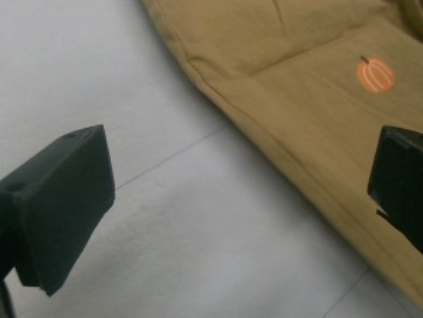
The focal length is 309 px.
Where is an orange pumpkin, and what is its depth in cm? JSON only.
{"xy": [375, 76], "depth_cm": 18.4}
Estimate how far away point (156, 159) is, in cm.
14.3
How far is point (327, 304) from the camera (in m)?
0.13
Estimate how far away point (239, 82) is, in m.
0.17
